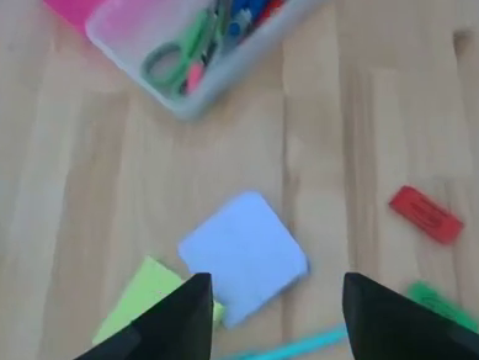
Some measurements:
1. Does the green block at pixel (421, 292) lie within 10 cm of the gripper's fingertips in a direct line?
No
2. Which direction, right or left, takes the gripper closer to the red block at pixel (414, 206)?
Right
3. Which way does the red block at pixel (414, 206) have to go in the picture to reach the green block at pixel (421, 292)? Up or down?
Down
